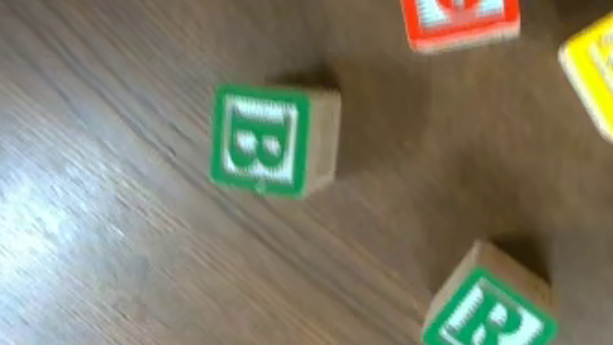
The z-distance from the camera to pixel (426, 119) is 7.6 inches.
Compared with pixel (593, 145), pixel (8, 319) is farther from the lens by 3.6 inches.
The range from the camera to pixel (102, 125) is 9.3 inches.
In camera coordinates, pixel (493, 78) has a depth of 7.3 inches.
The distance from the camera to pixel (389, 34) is 7.6 inches.
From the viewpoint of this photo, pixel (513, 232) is 7.4 inches away.
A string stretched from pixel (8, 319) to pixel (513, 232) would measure 8.2 inches.
